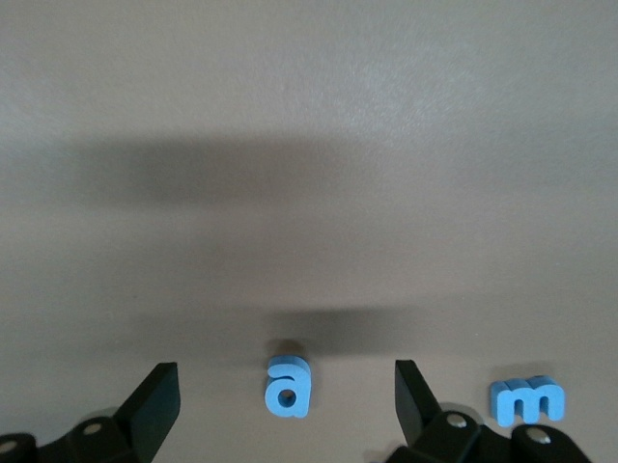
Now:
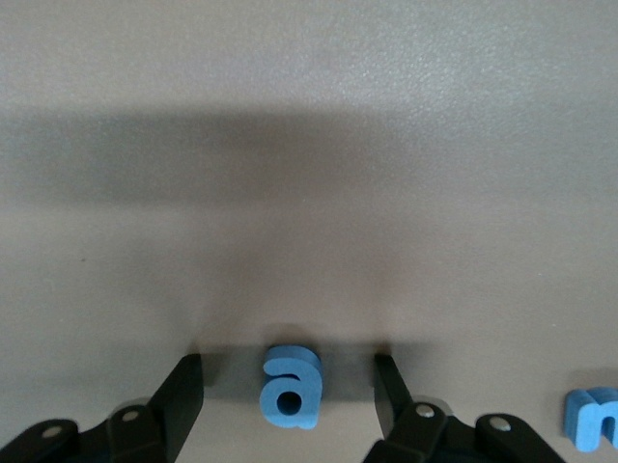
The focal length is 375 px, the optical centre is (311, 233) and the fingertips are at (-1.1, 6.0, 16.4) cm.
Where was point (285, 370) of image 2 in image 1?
[283, 373]
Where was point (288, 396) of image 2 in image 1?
[286, 393]
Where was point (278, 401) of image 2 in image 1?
[278, 397]
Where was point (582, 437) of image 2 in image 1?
[501, 416]
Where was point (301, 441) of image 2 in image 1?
[296, 426]
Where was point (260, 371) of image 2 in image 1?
[264, 374]
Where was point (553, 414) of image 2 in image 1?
[482, 400]
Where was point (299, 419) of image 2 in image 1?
[295, 409]
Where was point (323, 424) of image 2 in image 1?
[313, 414]
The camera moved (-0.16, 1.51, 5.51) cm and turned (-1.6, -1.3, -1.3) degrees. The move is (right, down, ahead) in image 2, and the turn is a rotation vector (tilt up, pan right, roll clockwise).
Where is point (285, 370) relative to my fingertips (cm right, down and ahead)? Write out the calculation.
In image 1: (283, 373)
Lens distortion: small, but there's too little parallax to triangulate reliably
Estimated depth ≈ 13.9 cm
Right of the camera = (x - centre x) × depth / focal length = (285 - 311) × 13.9 / 375 = -1.0 cm
Down from the camera = (y - centre y) × depth / focal length = (370 - 233) × 13.9 / 375 = 5.1 cm
From the fingertips = (right, down, depth) - fingertips = (-1.0, 5.1, 13.9) - (-1.1, 6.0, 16.4) = (0.1, -0.9, -2.5) cm
Would closing now pinch that exact spot? maybe
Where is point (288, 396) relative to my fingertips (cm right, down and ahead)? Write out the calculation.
In image 1: (286, 393)
Lens distortion: small
With the camera's turn undone = (286, 393) rotated by (1.6, 1.3, 1.3) degrees = (291, 380)
Disparity in y = 380 - 396 = -16 px
Pixels from centre = 380 - 233 = 147 px
Depth = (focal length × move down - pixels from centre × move ahead) / disparity = (375 × 1.51 - 147 × 5.51) / (-16) = (566.25 - 809.97) / (-16) = -243.72 / (-16) = 15.2 cm
Right of the camera = (x - centre x) × depth / focal length = (288 - 311) × 15.2 / 375 = -0.9 cm
Down from the camera = (y - centre y) × depth / focal length = (396 - 233) × 15.2 / 375 = 6.6 cm
From the fingertips = (right, down, depth) - fingertips = (-0.9, 6.6, 15.2) - (-1.1, 6.0, 16.4) = (0.2, 0.6, -1.2) cm
Would closing now pinch that exact spot? yes
